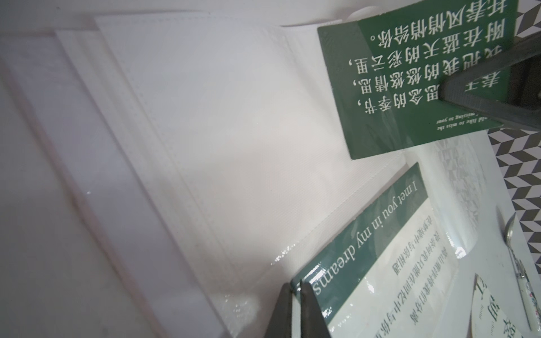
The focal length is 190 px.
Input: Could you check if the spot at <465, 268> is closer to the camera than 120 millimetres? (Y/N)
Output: N
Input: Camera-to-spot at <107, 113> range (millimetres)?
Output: 77
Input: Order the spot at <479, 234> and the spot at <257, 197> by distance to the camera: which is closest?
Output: spot at <257, 197>
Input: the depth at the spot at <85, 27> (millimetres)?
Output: 79
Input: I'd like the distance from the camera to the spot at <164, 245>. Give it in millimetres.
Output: 83
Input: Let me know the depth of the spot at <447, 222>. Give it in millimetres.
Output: 218
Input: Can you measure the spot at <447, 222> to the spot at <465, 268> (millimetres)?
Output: 62
